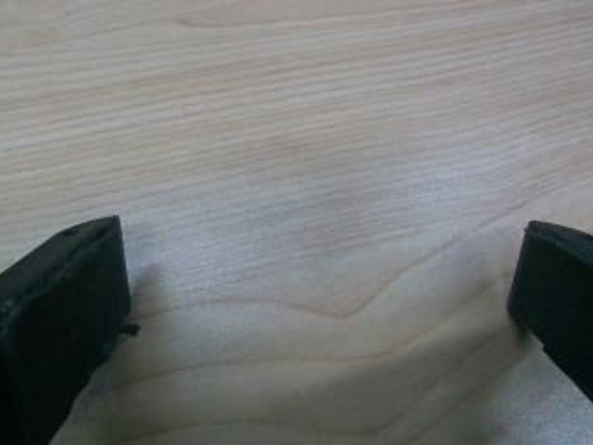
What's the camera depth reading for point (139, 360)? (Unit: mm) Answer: Around 120 mm.
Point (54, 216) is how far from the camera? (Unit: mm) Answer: Depth: 132 mm.
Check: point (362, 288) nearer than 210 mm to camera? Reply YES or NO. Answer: YES.
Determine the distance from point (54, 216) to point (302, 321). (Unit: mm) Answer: Best guess: 90 mm.
